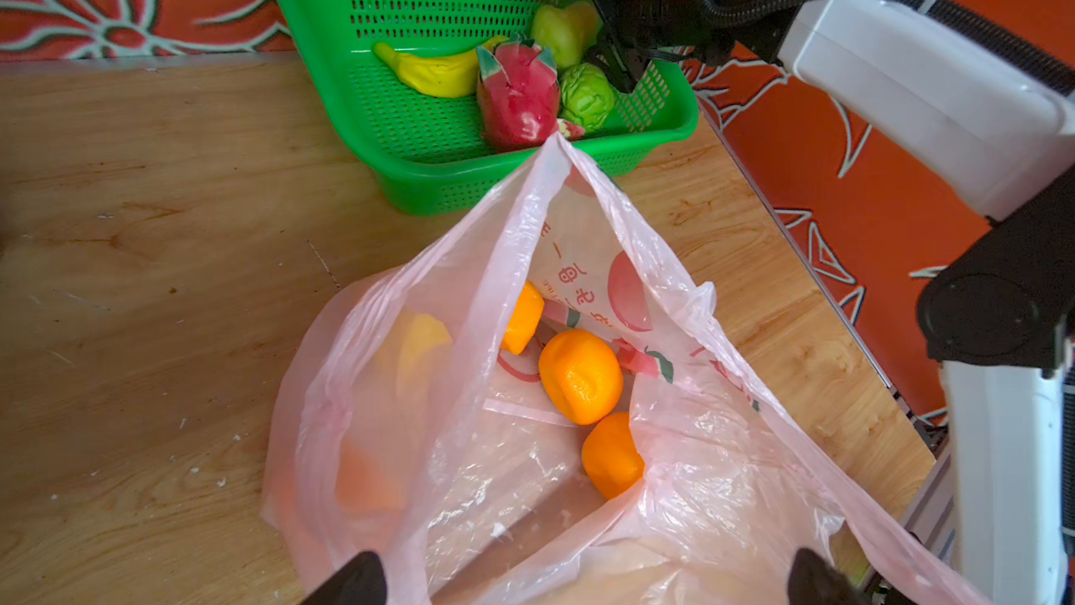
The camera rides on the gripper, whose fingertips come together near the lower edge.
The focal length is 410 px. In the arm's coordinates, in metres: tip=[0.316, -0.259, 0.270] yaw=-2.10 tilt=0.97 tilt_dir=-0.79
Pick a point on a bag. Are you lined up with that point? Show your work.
Bag: at (568, 604)
Spot straight below the gripper: (458, 562)
Gap right in the image ~ 0.088 m
Gap up in the image ~ -0.027 m
Image right, in the arm's axes = (cos(yaw), sin(yaw)) = (cos(-2.10), sin(-2.10)) = (-0.505, -0.863)
Image up, in the arm's axes = (-sin(yaw), cos(yaw)) = (0.863, -0.505)
Move = gap right * image right + gap up * image up = 0.088 * (-0.505, -0.863) + (-0.027) * (0.863, -0.505) = (-0.068, -0.062) m
Goal = tip + move = (0.316, -0.259) + (-0.068, -0.062) = (0.248, -0.321) m
Distance to move = sqrt((-0.068)**2 + (-0.062)**2) = 0.092 m
Lined up (within 0.02 m)? 0.092 >= 0.02, so no
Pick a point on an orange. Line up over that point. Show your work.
Orange: at (580, 370)
Spot straight below the gripper: (458, 562)
Gap right in the image ~ 0.072 m
Gap up in the image ~ 0.129 m
Image right, in the arm's axes = (cos(yaw), sin(yaw)) = (cos(-2.10), sin(-2.10)) = (-0.505, -0.863)
Image up, in the arm's axes = (-sin(yaw), cos(yaw)) = (0.863, -0.505)
Move = gap right * image right + gap up * image up = 0.072 * (-0.505, -0.863) + 0.129 * (0.863, -0.505) = (0.075, -0.127) m
Goal = tip + move = (0.316, -0.259) + (0.075, -0.127) = (0.391, -0.386) m
Distance to move = sqrt(0.075**2 + (-0.127)**2) = 0.147 m
Lined up already (within 0.02 m)? 0.147 >= 0.02, so no
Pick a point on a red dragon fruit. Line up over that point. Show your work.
Red dragon fruit: at (519, 75)
Spot straight below the gripper: (458, 562)
Gap right in the image ~ -0.002 m
Gap up in the image ~ 0.392 m
Image right, in the arm's axes = (cos(yaw), sin(yaw)) = (cos(-2.10), sin(-2.10)) = (-0.505, -0.863)
Image up, in the arm's axes = (-sin(yaw), cos(yaw)) = (0.863, -0.505)
Move = gap right * image right + gap up * image up = -0.002 * (-0.505, -0.863) + 0.392 * (0.863, -0.505) = (0.339, -0.196) m
Goal = tip + move = (0.316, -0.259) + (0.339, -0.196) = (0.655, -0.455) m
Distance to move = sqrt(0.339**2 + (-0.196)**2) = 0.392 m
Lined up already (within 0.02 m)? 0.392 >= 0.02, so no
